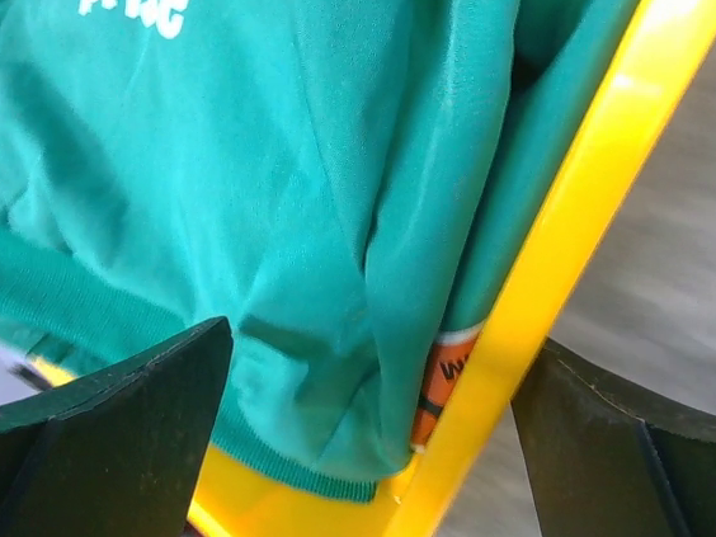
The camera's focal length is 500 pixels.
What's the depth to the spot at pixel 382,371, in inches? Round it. 6
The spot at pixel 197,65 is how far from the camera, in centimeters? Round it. 18
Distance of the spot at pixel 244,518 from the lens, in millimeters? 194
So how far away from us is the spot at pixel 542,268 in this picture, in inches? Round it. 4
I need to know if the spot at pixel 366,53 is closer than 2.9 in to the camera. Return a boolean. False
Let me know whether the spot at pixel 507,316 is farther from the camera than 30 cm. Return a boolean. False
